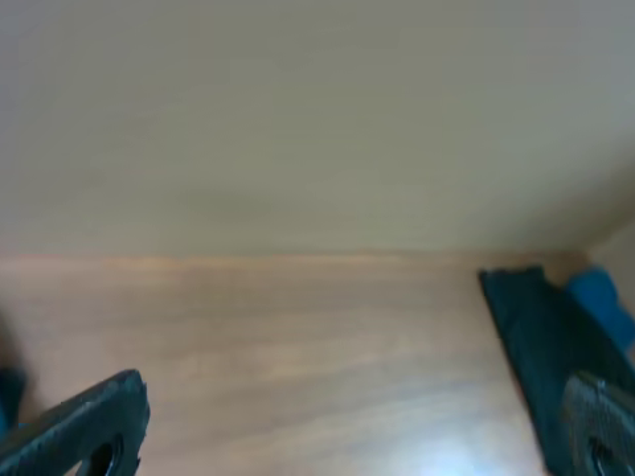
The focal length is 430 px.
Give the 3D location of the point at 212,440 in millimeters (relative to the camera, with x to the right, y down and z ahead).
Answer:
(-101, 197, 424)

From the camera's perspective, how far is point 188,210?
0.50m

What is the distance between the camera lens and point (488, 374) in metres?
0.60

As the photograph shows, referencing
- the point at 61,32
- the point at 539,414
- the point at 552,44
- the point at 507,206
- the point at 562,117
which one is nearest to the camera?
the point at 61,32

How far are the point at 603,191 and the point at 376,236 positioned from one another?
1.405ft

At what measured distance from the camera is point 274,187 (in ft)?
1.65

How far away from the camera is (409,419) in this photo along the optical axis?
0.51m

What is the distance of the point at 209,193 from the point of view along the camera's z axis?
48.4 cm

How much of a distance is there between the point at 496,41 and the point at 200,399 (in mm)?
459

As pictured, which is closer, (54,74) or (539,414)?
(54,74)

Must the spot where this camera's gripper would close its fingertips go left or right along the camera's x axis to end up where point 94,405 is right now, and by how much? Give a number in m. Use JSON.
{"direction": "left", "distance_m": 0.048}

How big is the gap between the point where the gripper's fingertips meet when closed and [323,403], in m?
0.42

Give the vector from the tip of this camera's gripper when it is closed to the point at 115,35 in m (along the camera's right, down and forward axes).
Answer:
(-0.153, -0.181, 0.228)

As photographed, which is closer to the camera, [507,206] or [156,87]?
[156,87]

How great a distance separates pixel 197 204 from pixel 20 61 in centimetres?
20.6

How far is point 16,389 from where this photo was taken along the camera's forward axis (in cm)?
39.1

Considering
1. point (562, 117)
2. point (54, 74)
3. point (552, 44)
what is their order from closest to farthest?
point (54, 74), point (552, 44), point (562, 117)

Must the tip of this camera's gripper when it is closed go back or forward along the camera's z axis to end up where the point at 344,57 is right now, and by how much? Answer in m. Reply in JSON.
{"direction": "forward", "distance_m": 0.283}

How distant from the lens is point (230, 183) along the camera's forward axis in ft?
1.57

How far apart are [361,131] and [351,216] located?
15.4 cm

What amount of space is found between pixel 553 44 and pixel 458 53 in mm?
107

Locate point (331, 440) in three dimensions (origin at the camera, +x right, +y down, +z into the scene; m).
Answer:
(0.016, 0.219, 0.462)

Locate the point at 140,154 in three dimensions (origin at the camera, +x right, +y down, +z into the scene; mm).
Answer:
(-164, -79, 418)

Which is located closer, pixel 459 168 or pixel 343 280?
pixel 459 168

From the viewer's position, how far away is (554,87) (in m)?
0.47

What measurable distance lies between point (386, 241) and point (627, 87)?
0.38 metres

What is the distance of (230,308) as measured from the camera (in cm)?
52.6
